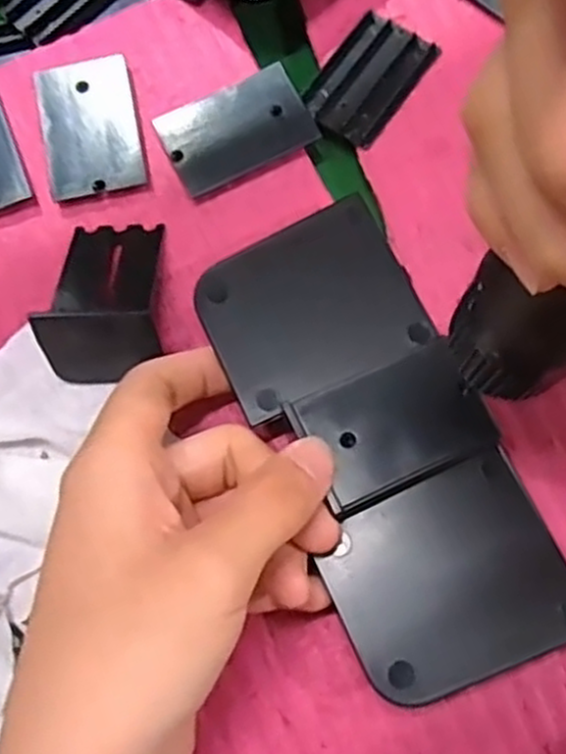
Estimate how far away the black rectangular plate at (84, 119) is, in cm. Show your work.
Opposite edges: (77, 62), (102, 195)
True size ~ 5.2 cm
Apparent size = sqrt((102 - 77)**2 + (195 - 62)**2) = 135 px
Focal length ~ 780 px
Distance from the camera = focal length * true size / apparent size = 780 * 5.2 / 135 = 30.0 cm
